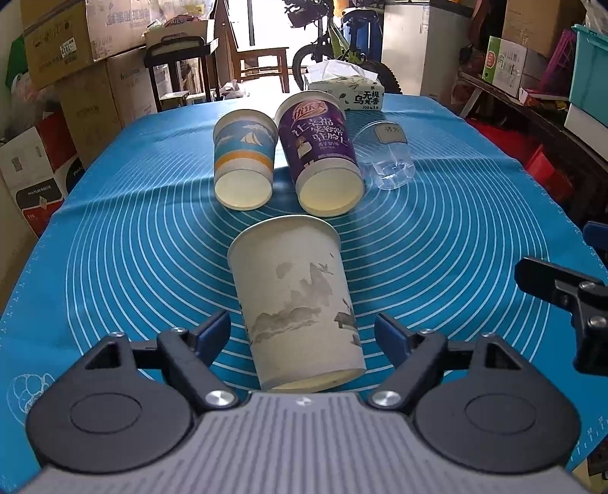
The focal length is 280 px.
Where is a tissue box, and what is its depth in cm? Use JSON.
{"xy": [355, 91], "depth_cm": 41.2}
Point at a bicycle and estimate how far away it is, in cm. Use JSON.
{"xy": [330, 45], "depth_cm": 114.6}
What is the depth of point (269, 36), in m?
2.252
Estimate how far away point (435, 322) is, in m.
0.168
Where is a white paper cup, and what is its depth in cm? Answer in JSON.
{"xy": [285, 261], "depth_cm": 12.5}
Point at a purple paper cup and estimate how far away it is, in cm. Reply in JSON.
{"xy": [311, 121], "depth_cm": 23.5}
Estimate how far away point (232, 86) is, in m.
1.488
